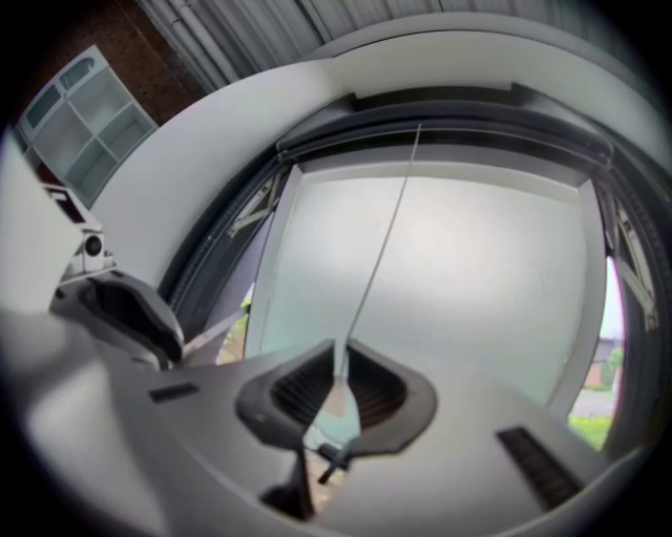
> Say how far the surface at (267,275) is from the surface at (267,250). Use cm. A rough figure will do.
Looks like 8 cm.
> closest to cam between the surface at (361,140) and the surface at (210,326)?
The surface at (361,140), I think.
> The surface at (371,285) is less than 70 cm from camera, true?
Yes
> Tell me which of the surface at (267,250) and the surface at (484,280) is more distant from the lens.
It's the surface at (267,250).
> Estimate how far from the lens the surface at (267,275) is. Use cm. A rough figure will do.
About 46 cm from the camera.
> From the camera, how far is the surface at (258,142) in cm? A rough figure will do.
Roughly 40 cm from the viewpoint.
